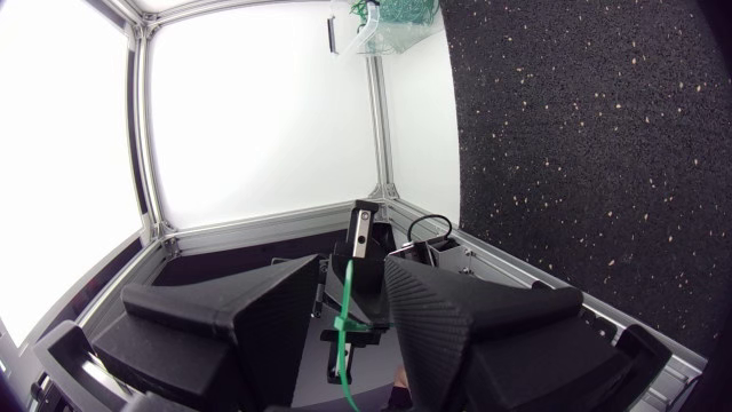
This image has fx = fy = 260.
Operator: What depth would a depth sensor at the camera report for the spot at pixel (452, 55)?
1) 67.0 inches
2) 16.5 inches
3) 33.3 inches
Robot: 2
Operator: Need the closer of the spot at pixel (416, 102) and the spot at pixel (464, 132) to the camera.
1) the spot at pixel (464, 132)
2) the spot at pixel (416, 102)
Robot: 1
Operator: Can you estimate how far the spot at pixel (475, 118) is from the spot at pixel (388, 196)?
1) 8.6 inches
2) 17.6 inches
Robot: 2
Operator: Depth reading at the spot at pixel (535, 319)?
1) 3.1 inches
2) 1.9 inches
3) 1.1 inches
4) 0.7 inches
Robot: 2
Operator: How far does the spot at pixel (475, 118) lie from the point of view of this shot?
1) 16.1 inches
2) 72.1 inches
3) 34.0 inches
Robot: 1
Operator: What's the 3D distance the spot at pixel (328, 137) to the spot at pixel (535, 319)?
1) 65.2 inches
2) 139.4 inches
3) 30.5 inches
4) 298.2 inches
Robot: 3
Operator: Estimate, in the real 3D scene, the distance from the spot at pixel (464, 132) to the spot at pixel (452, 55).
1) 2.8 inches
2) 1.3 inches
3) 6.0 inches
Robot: 3
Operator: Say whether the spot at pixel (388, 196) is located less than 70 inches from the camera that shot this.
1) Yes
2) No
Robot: 1
